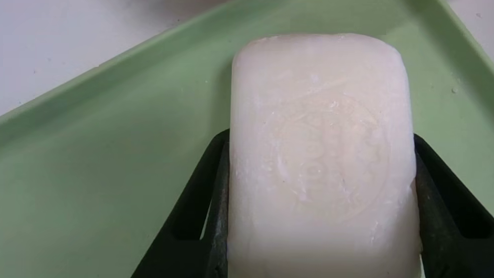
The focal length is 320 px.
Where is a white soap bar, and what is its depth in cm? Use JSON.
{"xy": [324, 242], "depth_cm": 9.4}
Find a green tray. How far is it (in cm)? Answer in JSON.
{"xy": [85, 158], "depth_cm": 12.7}
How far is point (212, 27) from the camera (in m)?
0.132
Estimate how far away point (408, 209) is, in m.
0.099
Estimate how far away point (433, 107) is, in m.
0.132
